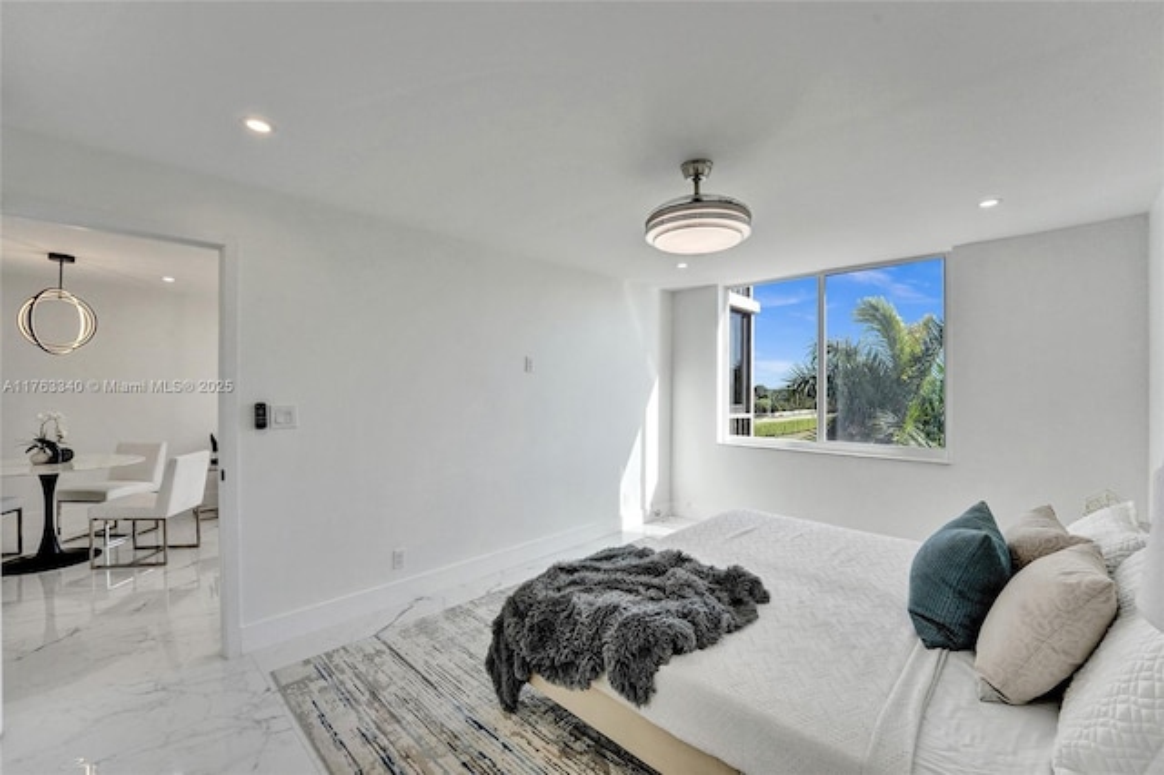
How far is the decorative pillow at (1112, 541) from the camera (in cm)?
185.3
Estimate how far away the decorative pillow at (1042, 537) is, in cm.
172.8
